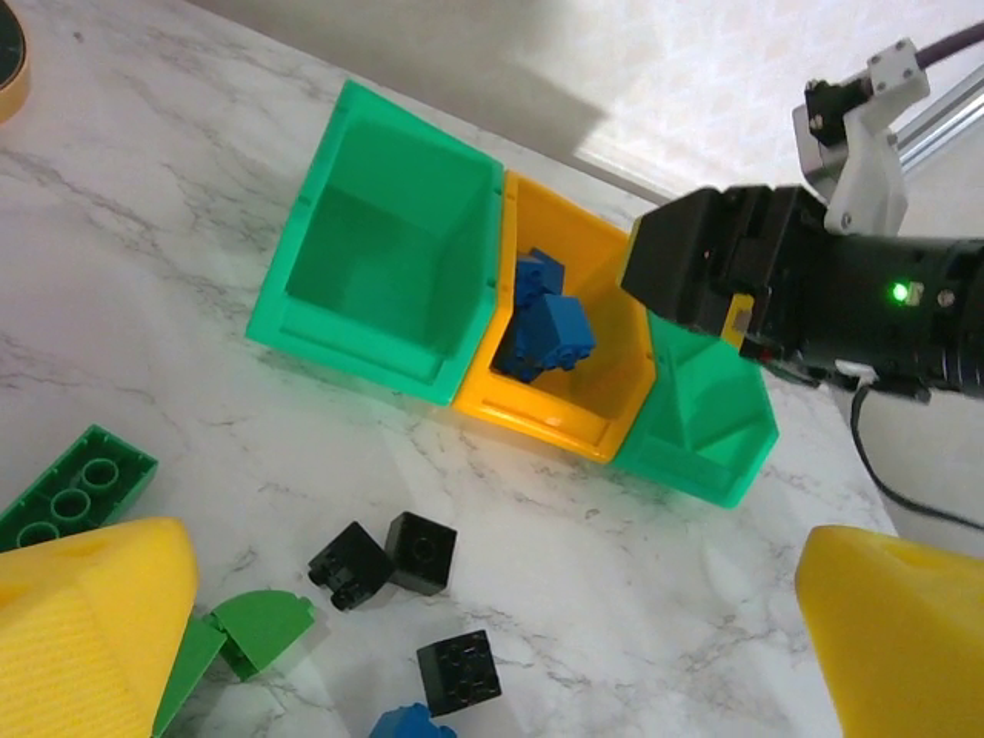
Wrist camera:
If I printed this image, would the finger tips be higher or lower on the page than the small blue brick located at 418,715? higher
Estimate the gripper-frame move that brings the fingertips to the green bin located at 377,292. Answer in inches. left 3.3 inches, then down 3.4 inches, then forward 12.2 inches
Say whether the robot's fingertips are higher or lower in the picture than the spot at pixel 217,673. higher
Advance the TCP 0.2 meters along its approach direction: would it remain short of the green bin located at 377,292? yes
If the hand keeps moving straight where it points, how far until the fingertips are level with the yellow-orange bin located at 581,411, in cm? around 25.5 centimeters
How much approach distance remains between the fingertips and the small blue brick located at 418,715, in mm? around 81 millimeters
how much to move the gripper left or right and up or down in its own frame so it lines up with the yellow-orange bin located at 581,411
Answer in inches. right 2.1 inches, then down 5.6 inches
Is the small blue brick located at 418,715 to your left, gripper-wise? yes
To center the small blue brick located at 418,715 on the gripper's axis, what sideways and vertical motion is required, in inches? left 1.3 inches, then down 7.3 inches
